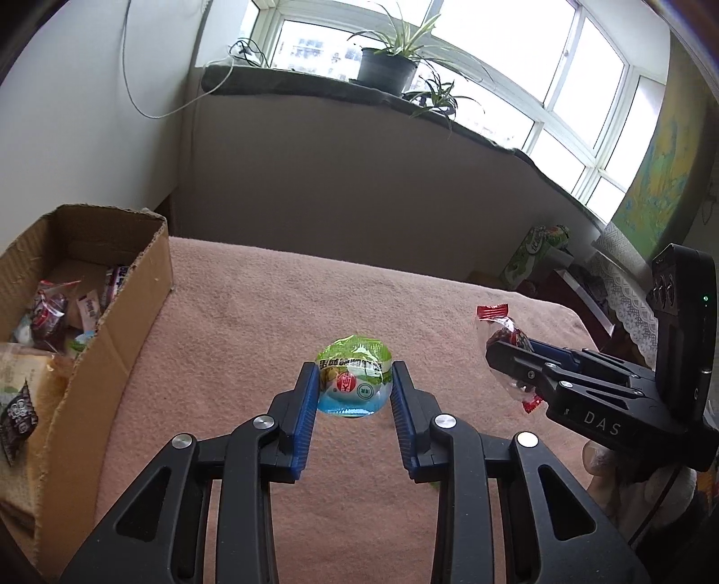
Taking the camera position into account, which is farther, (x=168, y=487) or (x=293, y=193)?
(x=293, y=193)

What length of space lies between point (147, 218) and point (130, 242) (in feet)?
0.117

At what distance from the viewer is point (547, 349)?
6.44 inches

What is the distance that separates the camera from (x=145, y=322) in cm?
15.6

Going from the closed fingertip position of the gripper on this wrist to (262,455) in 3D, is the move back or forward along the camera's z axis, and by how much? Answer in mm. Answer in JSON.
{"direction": "back", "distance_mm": 64}

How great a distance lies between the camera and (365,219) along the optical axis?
72.9 cm

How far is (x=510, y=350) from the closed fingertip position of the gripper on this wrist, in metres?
0.102

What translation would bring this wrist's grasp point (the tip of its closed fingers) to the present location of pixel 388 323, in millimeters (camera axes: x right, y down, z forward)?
(31, -12, 120)

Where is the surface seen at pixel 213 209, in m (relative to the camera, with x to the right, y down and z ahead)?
(-0.377, -0.240, 0.645)

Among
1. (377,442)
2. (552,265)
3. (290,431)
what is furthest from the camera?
(552,265)

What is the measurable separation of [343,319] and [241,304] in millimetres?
88

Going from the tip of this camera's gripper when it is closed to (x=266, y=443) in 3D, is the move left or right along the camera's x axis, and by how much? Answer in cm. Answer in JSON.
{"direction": "left", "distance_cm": 2.6}

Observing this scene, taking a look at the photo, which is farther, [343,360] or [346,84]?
[346,84]

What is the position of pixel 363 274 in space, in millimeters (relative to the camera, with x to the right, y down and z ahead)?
(10, -25, 293)

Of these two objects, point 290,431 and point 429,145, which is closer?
point 290,431

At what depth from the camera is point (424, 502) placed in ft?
0.459

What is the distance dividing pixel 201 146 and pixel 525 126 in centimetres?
173.9

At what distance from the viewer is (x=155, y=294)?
0.552ft

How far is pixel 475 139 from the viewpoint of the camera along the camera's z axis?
1.942 feet

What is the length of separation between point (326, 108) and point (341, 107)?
0.033m

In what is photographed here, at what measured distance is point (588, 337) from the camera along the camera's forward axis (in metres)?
0.361

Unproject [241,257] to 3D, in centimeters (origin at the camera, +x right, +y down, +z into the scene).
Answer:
(-11.0, -4.1, 25.4)

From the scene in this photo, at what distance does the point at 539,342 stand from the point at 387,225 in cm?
62.8

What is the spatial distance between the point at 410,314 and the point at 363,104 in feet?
1.706

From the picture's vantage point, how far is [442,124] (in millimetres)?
562

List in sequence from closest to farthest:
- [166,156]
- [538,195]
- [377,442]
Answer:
1. [377,442]
2. [166,156]
3. [538,195]

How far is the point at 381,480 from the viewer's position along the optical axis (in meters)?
0.147
